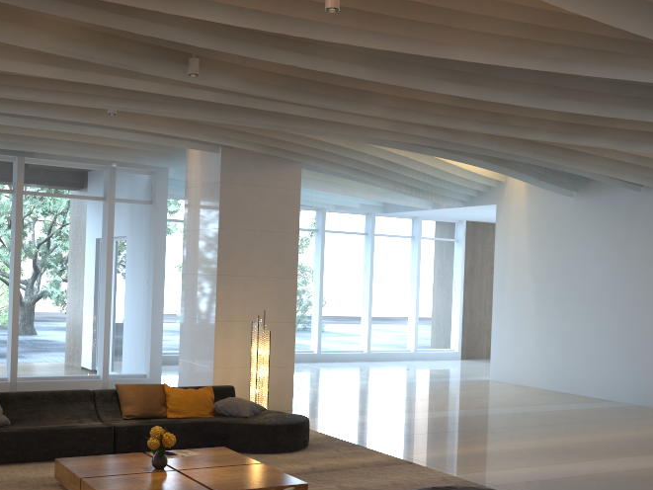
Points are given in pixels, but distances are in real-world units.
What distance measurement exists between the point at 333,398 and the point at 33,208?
5.44 m

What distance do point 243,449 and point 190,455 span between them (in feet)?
4.36

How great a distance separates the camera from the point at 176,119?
406 inches

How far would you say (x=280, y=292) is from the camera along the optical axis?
40.1 ft

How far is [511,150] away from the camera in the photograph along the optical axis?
10.9m

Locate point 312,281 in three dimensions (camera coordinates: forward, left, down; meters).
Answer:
(20.09, 0.32, 0.83)

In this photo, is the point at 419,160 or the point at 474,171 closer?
the point at 419,160

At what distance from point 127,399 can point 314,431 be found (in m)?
2.47

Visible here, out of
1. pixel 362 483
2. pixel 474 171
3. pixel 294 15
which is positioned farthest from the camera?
pixel 474 171

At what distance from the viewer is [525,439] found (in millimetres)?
10698

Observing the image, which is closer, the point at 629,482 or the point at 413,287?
the point at 629,482

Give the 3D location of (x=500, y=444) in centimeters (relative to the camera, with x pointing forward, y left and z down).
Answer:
(1029, -205, 235)

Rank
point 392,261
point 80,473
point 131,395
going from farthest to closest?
point 392,261 → point 131,395 → point 80,473

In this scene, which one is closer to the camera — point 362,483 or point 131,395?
point 362,483

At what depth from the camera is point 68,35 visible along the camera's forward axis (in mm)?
6529

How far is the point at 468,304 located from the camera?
2218cm

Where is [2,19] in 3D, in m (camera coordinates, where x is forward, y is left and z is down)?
(6.16, 2.27, -1.57)

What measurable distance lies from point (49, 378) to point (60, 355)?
397 mm

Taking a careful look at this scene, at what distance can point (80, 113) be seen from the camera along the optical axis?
381 inches

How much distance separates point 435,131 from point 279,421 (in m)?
3.67

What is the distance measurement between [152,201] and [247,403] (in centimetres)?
533

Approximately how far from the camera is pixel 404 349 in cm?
2140

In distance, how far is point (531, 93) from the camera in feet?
26.2
